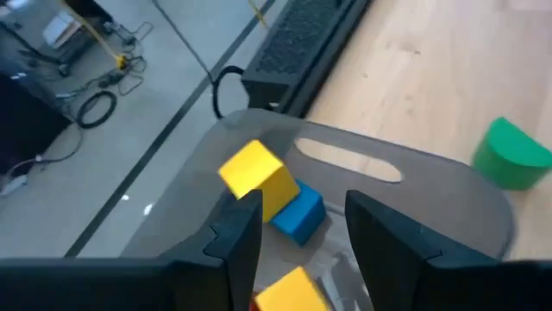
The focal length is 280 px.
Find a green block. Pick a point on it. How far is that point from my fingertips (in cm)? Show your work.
Where the fingertips would meet: pixel (304, 207), depth ≈ 11.0 cm
Green block: pixel (515, 155), depth ≈ 15.4 cm
Forward = object depth − fingertip depth = 15.4 − 11.0 = 4.4 cm
Right of the fingertips ≈ 12.2 cm
Down from the fingertips ≈ -2.1 cm
Straight-line distance = √(forward² + right² + down²) = √(4.4² + 12.2² + (-2.1)²) = 13.1 cm
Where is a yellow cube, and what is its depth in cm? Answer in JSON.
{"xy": [257, 175], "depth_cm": 14.8}
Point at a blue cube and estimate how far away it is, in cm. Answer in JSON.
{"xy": [301, 217], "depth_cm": 16.4}
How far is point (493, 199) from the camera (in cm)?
10.0
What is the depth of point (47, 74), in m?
2.237
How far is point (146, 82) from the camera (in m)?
1.879
